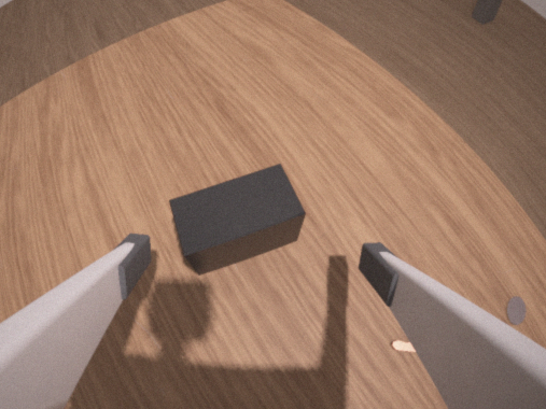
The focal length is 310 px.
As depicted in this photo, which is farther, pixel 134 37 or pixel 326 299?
pixel 134 37

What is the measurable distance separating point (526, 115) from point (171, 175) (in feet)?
6.867

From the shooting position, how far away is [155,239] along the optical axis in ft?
0.618

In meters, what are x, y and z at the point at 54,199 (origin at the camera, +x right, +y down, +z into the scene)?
(-0.167, 0.000, 0.197)

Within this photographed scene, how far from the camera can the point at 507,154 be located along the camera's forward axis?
126.6 centimetres

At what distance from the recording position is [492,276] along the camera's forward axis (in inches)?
7.20

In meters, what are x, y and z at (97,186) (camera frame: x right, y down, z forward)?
(-0.130, -0.011, 0.204)

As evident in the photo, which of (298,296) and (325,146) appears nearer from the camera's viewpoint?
(298,296)

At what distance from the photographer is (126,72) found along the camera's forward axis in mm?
262

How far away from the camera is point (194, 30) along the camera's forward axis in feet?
0.967

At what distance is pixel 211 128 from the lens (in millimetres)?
230

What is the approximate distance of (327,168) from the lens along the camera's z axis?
21.7 cm

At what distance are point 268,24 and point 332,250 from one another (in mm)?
255

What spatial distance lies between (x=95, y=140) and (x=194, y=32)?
6.51 inches

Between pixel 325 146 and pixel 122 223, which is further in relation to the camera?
pixel 325 146

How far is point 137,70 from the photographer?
0.263 metres

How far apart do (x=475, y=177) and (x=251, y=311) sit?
202 millimetres

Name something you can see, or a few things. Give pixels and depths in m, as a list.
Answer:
- box (237, 219): 0.152 m
- coin (516, 310): 0.169 m
